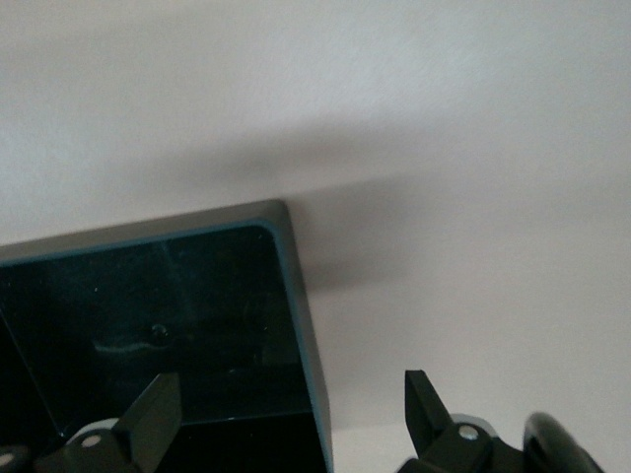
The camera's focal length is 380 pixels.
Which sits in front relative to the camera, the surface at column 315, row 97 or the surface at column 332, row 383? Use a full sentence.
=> Between the surface at column 315, row 97 and the surface at column 332, row 383, the one closer to the camera is the surface at column 315, row 97.
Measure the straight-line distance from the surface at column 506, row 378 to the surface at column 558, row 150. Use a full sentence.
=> From the surface at column 506, row 378 to the surface at column 558, row 150 it is 21.5 cm.
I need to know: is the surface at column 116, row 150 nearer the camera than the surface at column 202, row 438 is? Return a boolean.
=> True
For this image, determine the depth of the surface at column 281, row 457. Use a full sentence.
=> From the lens, the surface at column 281, row 457 is about 34.1 cm away.
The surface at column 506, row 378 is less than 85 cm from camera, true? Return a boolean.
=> True
